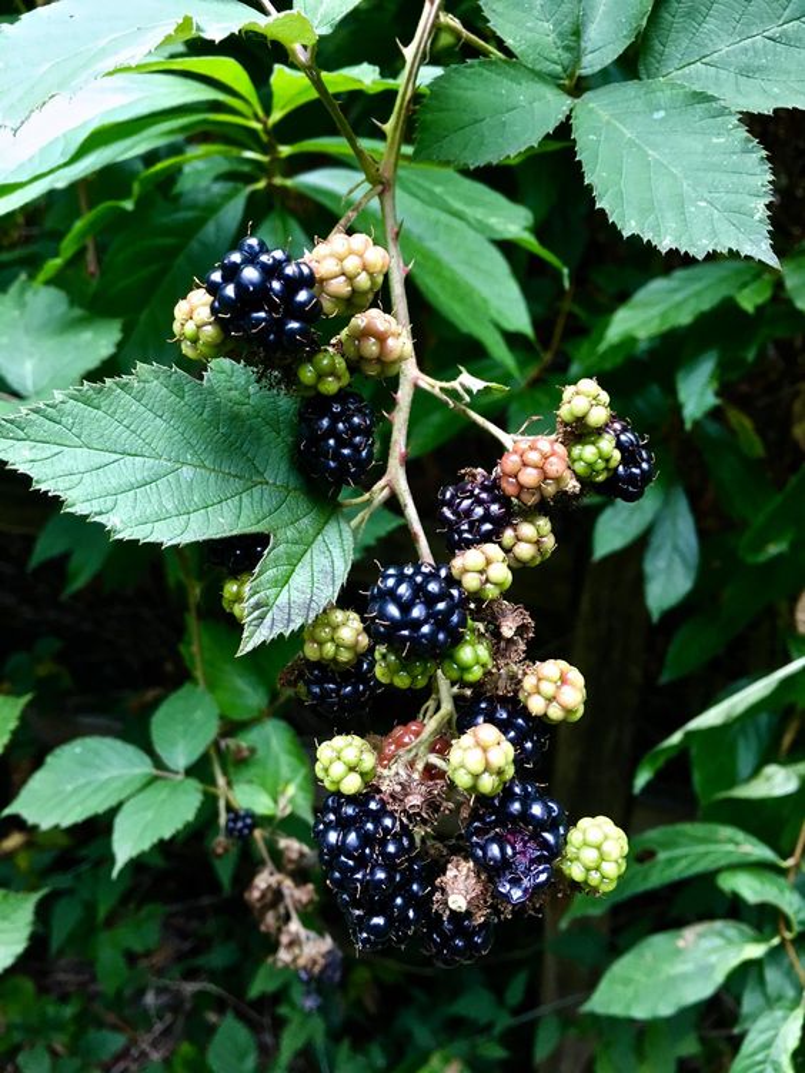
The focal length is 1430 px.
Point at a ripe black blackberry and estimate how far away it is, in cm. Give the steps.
Position in the image: (371, 869)
Endpoints: (340, 794), (400, 945)
Apparent size = sqrt((400 - 340)^2 + (945 - 794)^2) = 162 px
Real size ≈ 2.6 cm
Distance from the camera = focal length * real size / apparent size = 1430 * 2.6 / 162 = 23.0 cm
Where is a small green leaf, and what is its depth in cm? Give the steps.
Position in the image: (674, 169)
Endpoints: (580, 99), (777, 260)
Apparent size = sqrt((777 - 580)^2 + (260 - 99)^2) = 254 px
Real size ≈ 4.5 cm
Distance from the camera = focal length * real size / apparent size = 1430 * 4.5 / 254 = 25.3 cm
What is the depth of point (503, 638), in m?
0.24
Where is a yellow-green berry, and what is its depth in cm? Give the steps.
Position in the image: (481, 761)
Endpoints: (474, 792), (490, 724)
Apparent size = sqrt((490 - 474)^2 + (792 - 724)^2) = 70 px
Real size ≈ 1.1 cm
Distance from the camera = focal length * real size / apparent size = 1430 * 1.1 / 70 = 22.5 cm
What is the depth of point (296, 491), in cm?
23.8
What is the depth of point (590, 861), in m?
0.23
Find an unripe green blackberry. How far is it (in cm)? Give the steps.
Position in the image: (347, 273)
Endpoints: (333, 316), (358, 233)
Apparent size = sqrt((358 - 333)^2 + (316 - 233)^2) = 87 px
Real size ≈ 1.3 cm
Distance from the camera = focal length * real size / apparent size = 1430 * 1.3 / 87 = 21.4 cm
